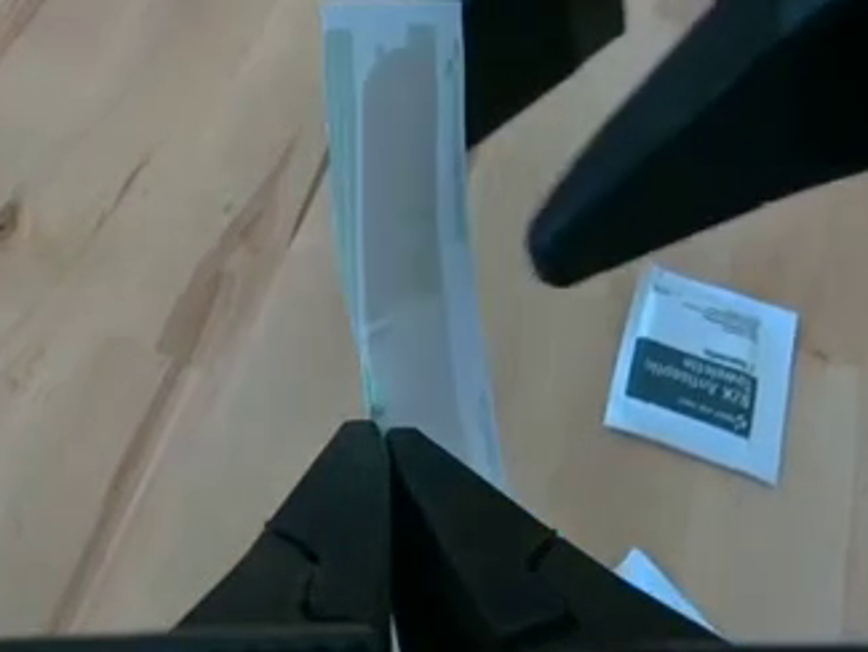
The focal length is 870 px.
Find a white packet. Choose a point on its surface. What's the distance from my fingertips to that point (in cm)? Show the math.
Where the fingertips would meet: at (395, 463), depth ~ 11.0 cm
White packet: at (701, 380), depth ~ 25.1 cm
Forward = object depth - fingertip depth = 25.1 - 11.0 = 14.1 cm
Right of the fingertips ~ 10.2 cm
Down from the fingertips ~ 0.1 cm
Total distance = sqrt(forward**2 + right**2 + down**2) = sqrt(14.1**2 + 10.2**2 + 0.1**2) = 17.4 cm
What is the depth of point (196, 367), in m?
0.24
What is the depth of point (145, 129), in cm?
28.5
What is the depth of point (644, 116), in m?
0.11
